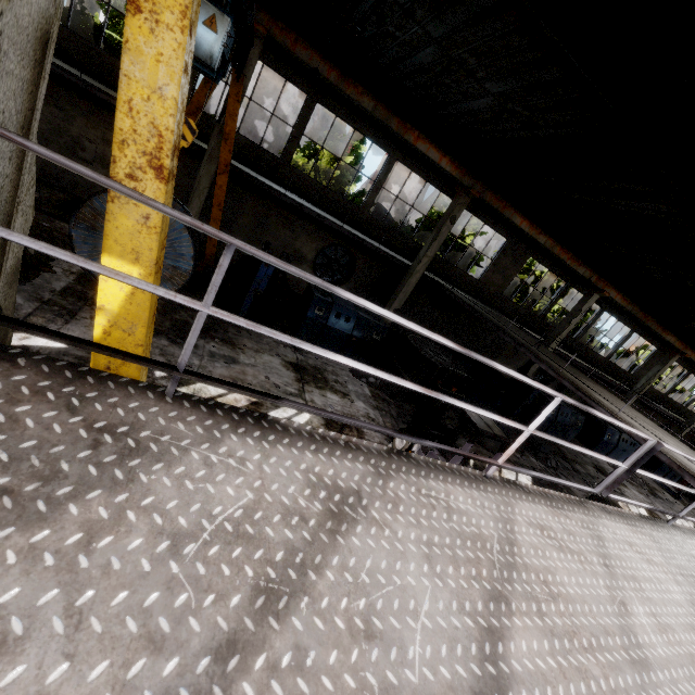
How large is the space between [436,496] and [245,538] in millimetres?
1010

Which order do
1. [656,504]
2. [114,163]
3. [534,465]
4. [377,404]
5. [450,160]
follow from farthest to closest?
1. [656,504]
2. [534,465]
3. [450,160]
4. [377,404]
5. [114,163]

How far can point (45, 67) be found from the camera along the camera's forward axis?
3.79 feet

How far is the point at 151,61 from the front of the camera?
2.10 meters

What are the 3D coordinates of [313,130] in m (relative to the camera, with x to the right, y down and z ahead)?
(-6.87, -43.52, 69.81)

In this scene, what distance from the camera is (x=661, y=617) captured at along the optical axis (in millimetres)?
1840

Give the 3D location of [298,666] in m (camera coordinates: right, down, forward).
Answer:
(-0.12, 0.76, 0.83)

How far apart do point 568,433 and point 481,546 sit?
867 inches

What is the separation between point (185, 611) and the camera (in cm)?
81

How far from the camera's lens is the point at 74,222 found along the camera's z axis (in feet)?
19.9

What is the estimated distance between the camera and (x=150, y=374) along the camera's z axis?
7371 millimetres

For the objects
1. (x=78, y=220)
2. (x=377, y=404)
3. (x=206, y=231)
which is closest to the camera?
(x=206, y=231)

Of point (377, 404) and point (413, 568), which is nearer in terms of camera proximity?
point (413, 568)

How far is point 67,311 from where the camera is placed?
7695 mm

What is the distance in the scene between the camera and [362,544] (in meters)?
1.23

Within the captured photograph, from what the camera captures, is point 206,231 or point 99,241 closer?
point 206,231

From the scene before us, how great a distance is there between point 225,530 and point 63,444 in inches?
20.5

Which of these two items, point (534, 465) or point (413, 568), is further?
point (534, 465)

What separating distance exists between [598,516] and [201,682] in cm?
287

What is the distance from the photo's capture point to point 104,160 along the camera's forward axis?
13234mm

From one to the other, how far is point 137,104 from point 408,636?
9.85ft

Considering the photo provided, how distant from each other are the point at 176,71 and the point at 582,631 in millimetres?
3607

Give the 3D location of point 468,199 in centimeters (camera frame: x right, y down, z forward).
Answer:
(495, -606, 1420)
